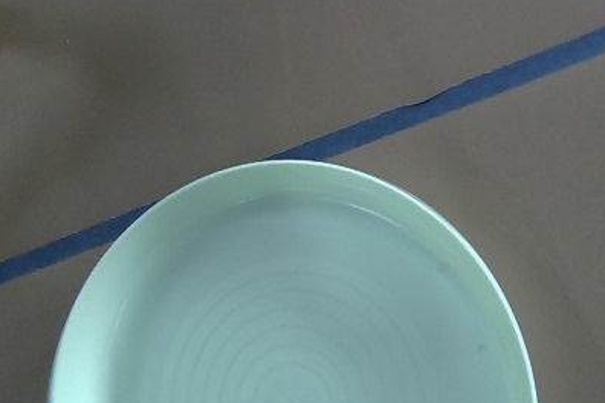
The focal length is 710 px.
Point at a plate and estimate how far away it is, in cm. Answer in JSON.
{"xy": [297, 356], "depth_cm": 27.8}
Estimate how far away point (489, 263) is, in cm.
26.6
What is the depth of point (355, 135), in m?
0.289
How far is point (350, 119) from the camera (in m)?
0.290
